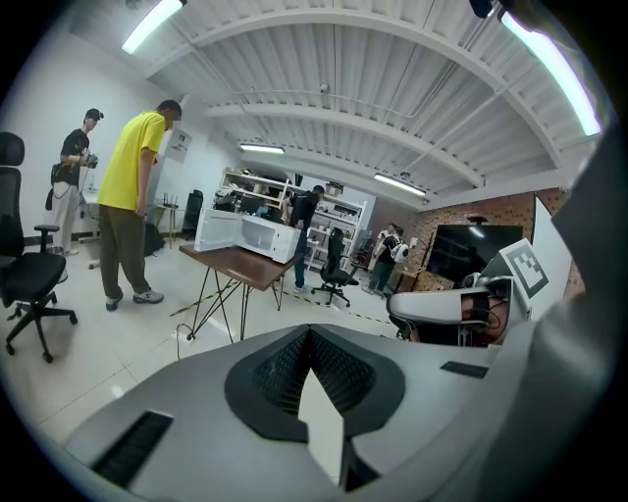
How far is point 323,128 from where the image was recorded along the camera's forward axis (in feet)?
7.88

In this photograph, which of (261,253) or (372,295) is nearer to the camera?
(261,253)

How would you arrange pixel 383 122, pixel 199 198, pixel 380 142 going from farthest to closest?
pixel 199 198 → pixel 380 142 → pixel 383 122

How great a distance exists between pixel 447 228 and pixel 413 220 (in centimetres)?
270.1

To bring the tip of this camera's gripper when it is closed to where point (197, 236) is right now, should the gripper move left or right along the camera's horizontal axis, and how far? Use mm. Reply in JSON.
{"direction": "left", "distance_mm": 634}

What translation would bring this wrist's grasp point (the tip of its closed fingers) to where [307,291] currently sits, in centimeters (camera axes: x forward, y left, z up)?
(231.9, 7.3, -69.4)

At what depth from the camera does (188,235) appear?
2860mm

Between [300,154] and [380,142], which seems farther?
[300,154]

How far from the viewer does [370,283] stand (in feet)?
11.29

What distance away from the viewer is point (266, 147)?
9.569 feet

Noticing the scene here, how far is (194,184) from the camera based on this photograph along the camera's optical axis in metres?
2.69

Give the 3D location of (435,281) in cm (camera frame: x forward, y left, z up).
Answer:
(243.4, -248.7, -69.7)

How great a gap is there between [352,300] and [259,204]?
9.351ft

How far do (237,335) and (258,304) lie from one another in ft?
1.85

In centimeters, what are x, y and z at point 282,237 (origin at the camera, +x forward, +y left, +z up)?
(98.6, 19.8, 6.5)

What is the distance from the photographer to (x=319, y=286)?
2.77m

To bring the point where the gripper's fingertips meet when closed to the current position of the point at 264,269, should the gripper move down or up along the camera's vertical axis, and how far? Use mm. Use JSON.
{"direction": "down", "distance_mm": 76}

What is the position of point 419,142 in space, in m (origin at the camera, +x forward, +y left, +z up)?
(1.719, -1.686, 1.640)

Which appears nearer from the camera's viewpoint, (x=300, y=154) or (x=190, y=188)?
(x=190, y=188)

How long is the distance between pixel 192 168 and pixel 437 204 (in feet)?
19.02

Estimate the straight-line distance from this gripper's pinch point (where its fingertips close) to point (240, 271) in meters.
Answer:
0.71

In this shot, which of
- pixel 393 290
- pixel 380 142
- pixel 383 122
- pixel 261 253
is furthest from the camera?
pixel 393 290

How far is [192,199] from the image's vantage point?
8.902 feet

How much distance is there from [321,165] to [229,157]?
261.8 cm

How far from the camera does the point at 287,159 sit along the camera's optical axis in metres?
3.94

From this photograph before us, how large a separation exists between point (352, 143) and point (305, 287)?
2.99 metres

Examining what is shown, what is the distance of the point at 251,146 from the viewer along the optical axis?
9.774 feet
